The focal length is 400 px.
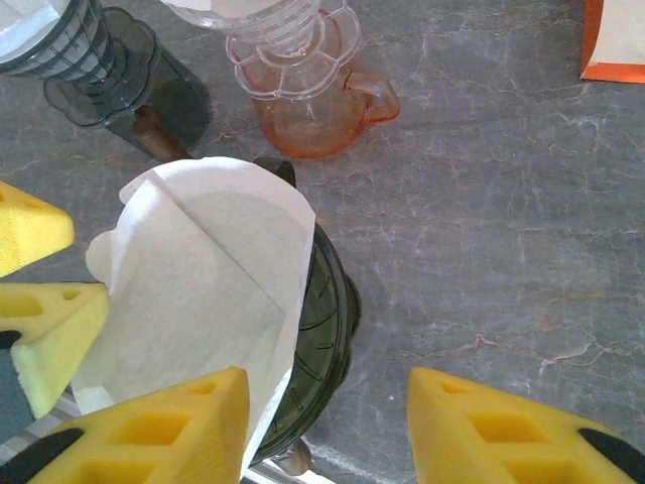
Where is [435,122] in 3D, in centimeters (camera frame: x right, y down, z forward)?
(9.4, -9.9, 33.7)

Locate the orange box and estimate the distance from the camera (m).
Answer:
[615, 40], 0.283 m

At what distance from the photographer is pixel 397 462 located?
0.29 meters

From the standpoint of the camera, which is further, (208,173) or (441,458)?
(208,173)

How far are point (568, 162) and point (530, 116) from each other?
49 mm

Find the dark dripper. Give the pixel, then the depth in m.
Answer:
(329,313), 0.138 m

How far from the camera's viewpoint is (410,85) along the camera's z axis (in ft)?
1.14

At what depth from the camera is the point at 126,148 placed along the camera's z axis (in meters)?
0.40

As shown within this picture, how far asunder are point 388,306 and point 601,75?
0.25 m

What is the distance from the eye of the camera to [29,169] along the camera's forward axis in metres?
0.42

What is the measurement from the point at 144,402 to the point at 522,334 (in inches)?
11.26

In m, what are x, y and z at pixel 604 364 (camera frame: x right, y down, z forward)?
(0.197, 0.089, 0.277)

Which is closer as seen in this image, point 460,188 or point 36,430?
point 460,188

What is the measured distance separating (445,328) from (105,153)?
371 millimetres

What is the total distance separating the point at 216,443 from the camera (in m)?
0.07

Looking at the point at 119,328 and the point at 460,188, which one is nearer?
the point at 119,328

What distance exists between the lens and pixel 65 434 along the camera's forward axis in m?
0.06

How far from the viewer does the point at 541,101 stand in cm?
32.1

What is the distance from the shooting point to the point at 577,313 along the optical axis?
286 millimetres
